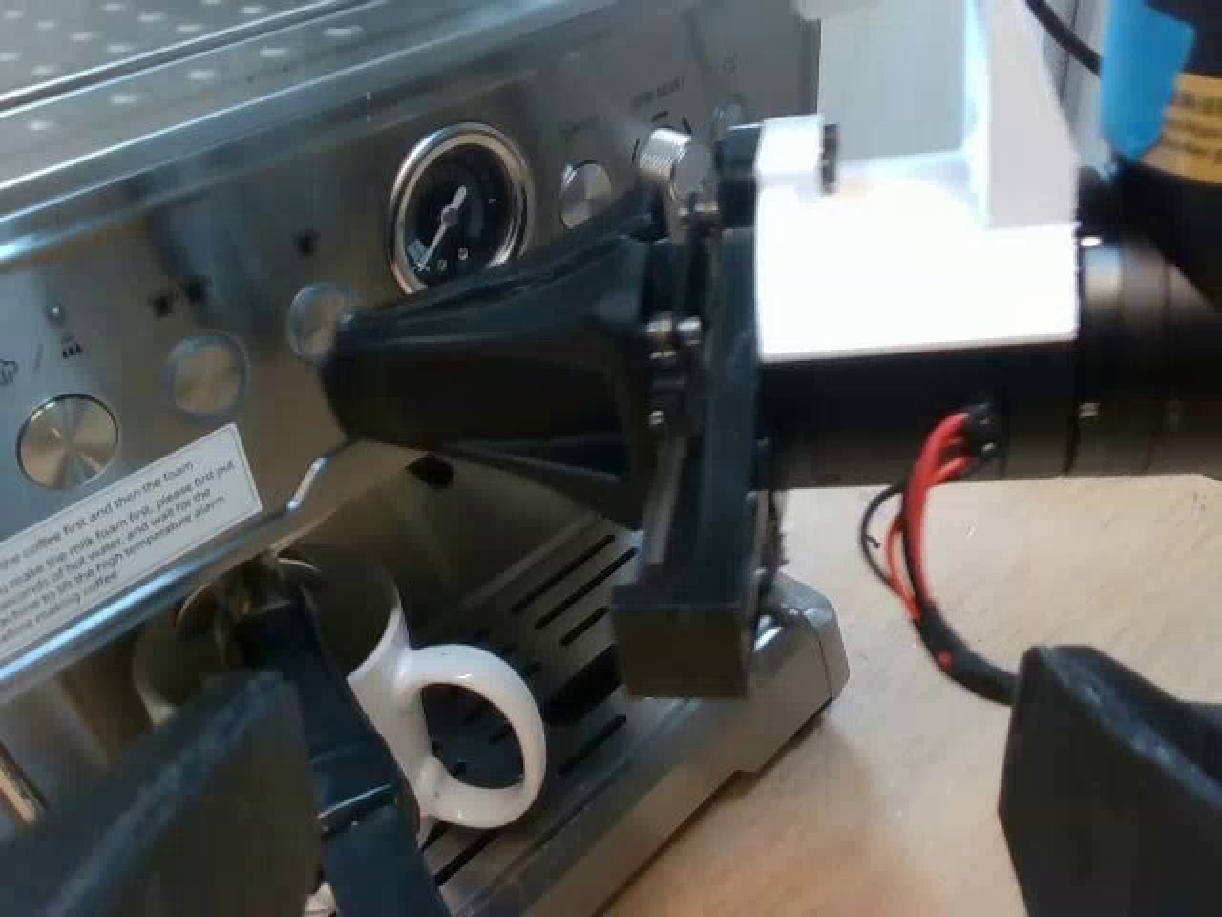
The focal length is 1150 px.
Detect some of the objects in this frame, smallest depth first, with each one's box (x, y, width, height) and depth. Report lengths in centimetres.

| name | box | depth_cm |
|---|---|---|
| black portafilter | [760, 170, 462, 319] | 19.1 |
| silver espresso machine | [0, 0, 848, 915] | 22.7 |
| white mug | [132, 546, 414, 291] | 37.1 |

